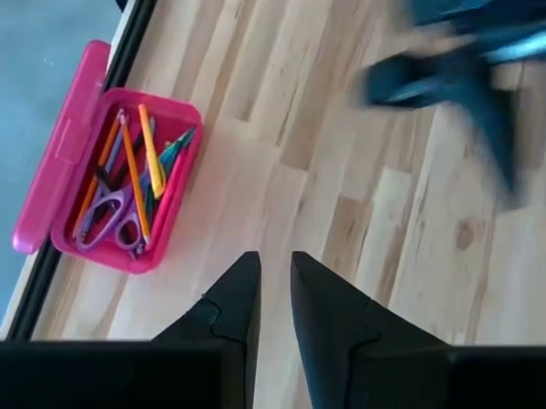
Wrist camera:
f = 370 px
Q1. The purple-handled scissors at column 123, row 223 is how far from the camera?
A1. around 45.8cm

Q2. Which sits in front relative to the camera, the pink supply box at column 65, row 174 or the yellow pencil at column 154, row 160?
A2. the pink supply box

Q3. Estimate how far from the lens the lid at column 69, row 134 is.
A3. around 33.0cm

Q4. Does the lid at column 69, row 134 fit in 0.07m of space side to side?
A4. yes

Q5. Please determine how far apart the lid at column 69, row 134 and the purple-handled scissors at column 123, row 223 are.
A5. around 15.4cm

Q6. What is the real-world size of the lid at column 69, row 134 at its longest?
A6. around 21.3cm

